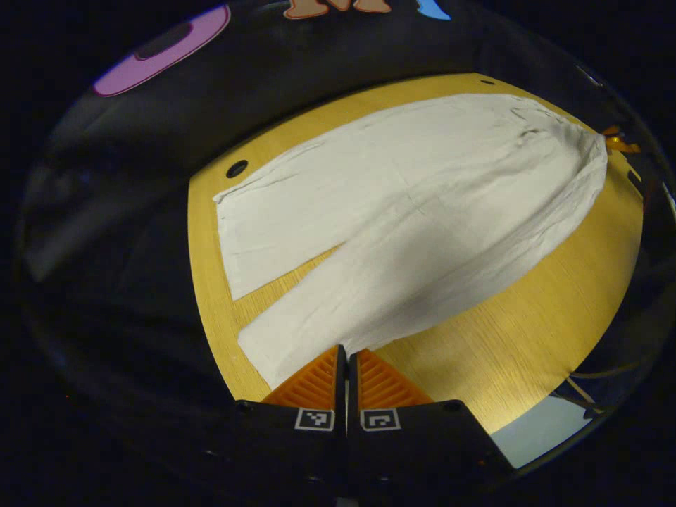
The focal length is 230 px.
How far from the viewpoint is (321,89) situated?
0.332 m

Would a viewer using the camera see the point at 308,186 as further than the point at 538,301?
Yes

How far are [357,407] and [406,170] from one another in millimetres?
278

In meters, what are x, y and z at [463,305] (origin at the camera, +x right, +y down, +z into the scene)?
(0.118, 0.056, 0.184)

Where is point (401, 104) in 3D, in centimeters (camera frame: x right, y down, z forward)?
(11.8, -32.6, 33.0)

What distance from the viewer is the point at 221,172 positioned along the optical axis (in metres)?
0.356

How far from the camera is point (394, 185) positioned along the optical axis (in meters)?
0.252

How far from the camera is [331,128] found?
0.330 m

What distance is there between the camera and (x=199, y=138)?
30.6cm

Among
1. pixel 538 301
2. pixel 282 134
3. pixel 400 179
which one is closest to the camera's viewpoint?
pixel 538 301

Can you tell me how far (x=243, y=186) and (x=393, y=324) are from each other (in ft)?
0.998

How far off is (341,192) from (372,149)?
9.6cm

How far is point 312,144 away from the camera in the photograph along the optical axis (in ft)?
1.052

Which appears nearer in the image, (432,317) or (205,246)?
(432,317)

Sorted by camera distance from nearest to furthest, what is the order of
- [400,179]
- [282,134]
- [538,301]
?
[538,301] → [400,179] → [282,134]

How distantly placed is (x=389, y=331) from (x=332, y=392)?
11.7cm

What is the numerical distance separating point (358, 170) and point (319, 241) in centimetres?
12.1

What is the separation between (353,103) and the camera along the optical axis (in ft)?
1.180

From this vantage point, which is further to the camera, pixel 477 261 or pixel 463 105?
pixel 463 105

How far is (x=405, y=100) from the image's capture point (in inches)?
13.33

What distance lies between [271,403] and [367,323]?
5.44 inches

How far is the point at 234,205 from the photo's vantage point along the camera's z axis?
0.306 m

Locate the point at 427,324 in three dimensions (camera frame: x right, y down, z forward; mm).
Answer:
(83, 75, 188)
